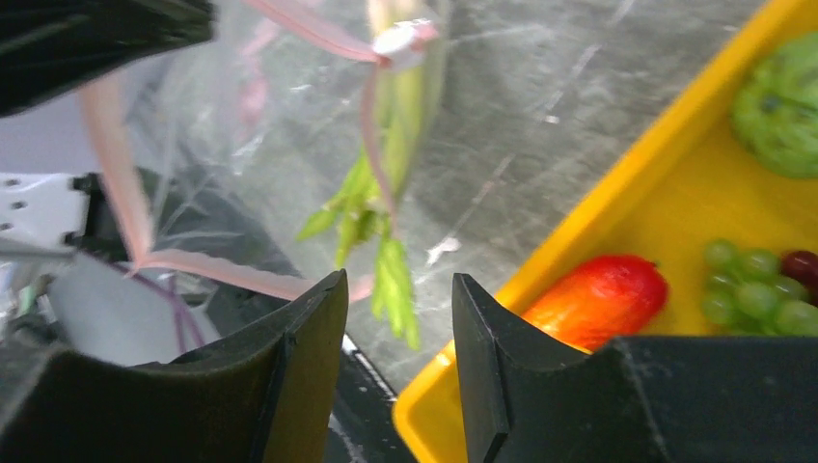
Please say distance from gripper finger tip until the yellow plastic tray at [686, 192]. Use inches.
Roughly 9 inches
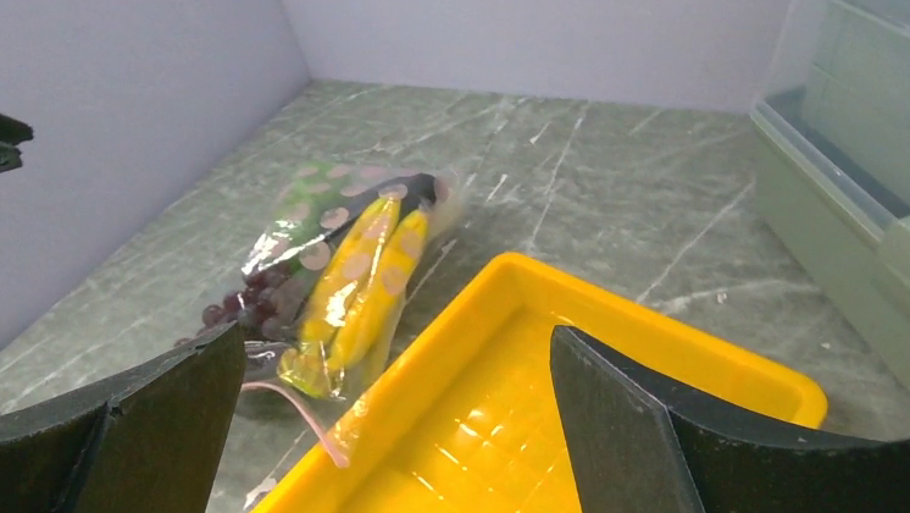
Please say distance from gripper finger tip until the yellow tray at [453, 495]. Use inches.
Roughly 11 inches
